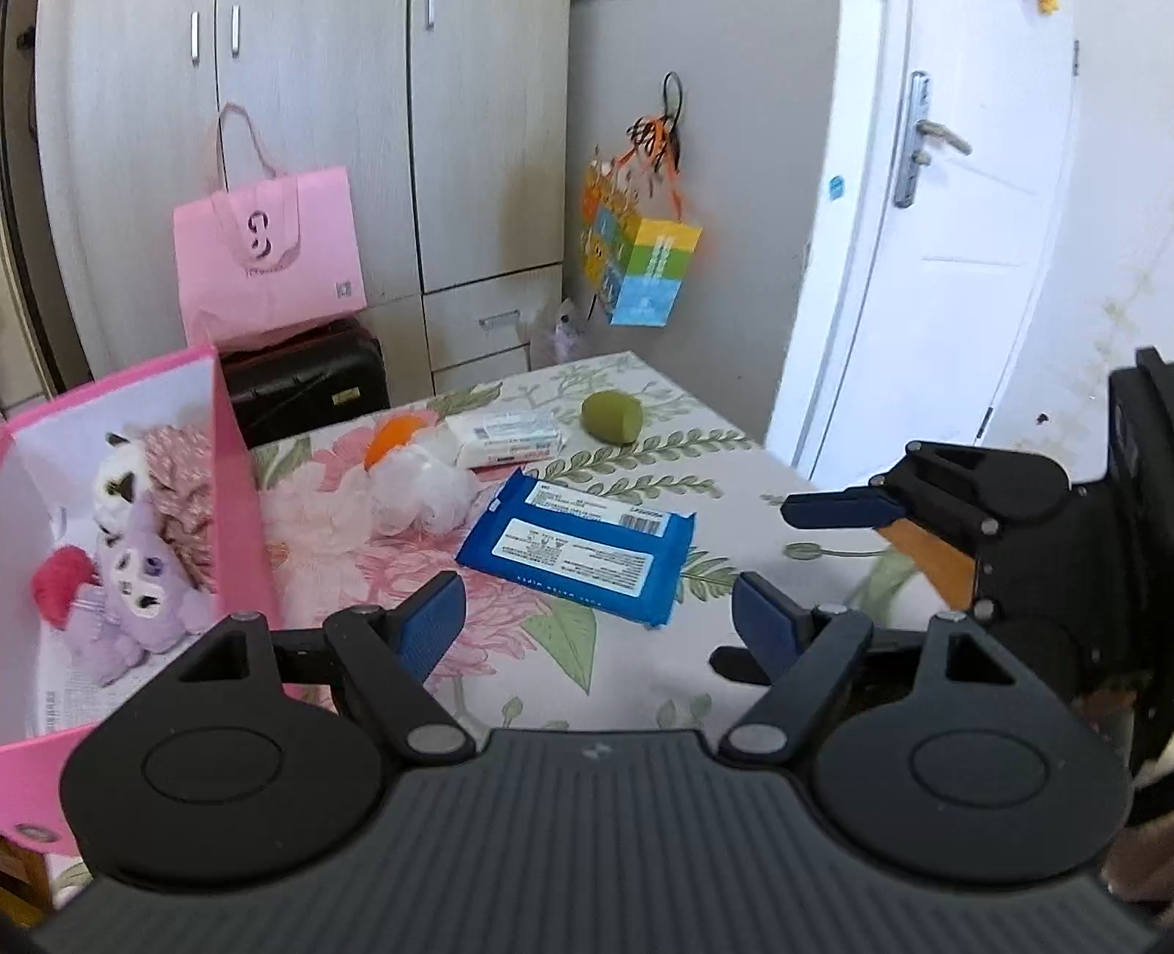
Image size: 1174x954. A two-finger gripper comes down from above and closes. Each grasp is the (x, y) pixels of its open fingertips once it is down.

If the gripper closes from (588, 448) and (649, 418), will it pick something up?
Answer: Yes

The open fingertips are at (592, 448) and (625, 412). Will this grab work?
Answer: Yes

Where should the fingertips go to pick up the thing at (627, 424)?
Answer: [[569, 415], [652, 438]]

